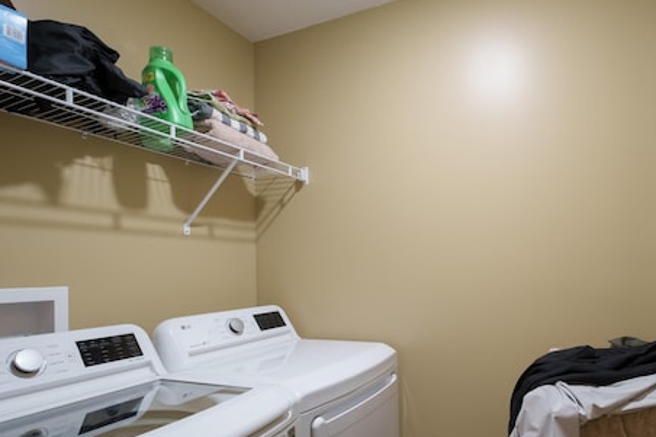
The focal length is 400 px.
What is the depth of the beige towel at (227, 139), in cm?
159.0
